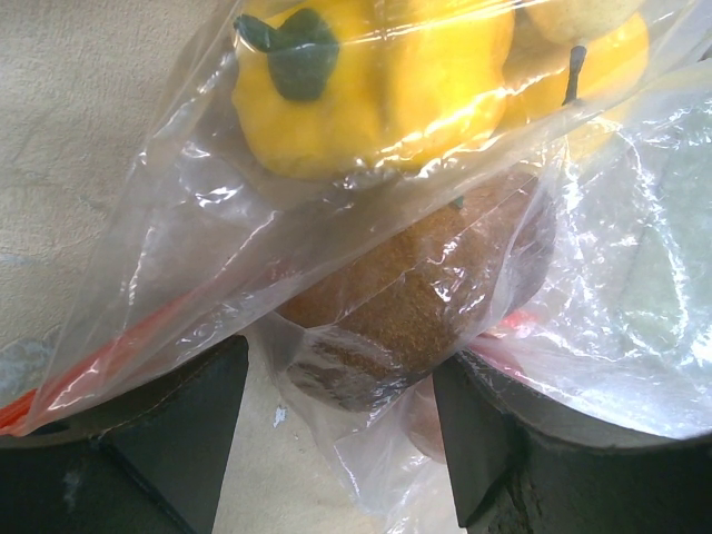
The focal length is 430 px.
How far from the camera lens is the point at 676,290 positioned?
23.0cm

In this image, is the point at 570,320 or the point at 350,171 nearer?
the point at 350,171

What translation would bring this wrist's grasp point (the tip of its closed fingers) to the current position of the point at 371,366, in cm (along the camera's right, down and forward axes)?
(1.1, 0.3, -2.3)

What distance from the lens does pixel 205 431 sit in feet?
0.349

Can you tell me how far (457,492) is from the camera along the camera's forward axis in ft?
0.369

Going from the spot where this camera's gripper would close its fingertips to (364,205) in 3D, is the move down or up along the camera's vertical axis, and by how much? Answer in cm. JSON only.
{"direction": "up", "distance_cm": 4.3}

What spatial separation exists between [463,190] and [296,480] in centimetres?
13.5

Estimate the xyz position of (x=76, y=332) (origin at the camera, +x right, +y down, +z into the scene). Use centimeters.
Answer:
(-7.9, 1.7, 11.8)

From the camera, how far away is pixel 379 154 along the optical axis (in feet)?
0.366

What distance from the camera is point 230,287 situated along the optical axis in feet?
0.436

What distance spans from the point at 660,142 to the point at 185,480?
25.1 cm

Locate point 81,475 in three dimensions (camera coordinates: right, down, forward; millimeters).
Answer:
(-39, 28, 59)

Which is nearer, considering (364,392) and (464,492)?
(464,492)

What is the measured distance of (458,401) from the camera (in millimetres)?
111

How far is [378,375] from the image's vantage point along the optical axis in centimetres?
12.6

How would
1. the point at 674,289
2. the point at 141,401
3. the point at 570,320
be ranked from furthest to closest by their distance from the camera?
the point at 674,289 > the point at 570,320 > the point at 141,401

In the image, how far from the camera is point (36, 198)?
0.356ft

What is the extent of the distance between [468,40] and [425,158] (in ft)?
0.106

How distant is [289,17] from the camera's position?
4.19 inches

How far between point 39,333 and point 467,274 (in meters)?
0.118

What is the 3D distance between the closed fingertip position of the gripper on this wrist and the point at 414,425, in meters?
0.049

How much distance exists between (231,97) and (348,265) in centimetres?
5.5

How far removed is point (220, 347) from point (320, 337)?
0.105 ft

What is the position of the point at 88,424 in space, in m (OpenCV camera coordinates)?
(-0.048, 0.027, 0.075)

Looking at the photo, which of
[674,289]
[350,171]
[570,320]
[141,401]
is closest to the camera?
[141,401]

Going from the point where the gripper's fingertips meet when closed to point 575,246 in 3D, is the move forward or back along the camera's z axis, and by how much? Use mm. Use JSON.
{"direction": "forward", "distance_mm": 57}
